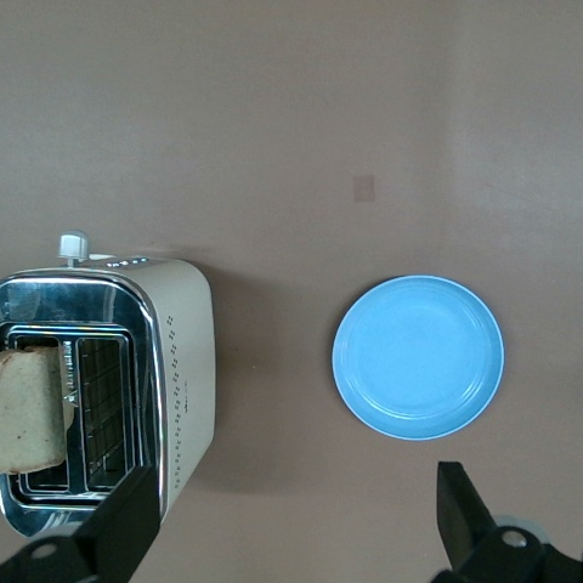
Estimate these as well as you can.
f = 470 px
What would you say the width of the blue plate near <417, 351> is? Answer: 19.9 cm
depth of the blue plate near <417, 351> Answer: 56.4 cm
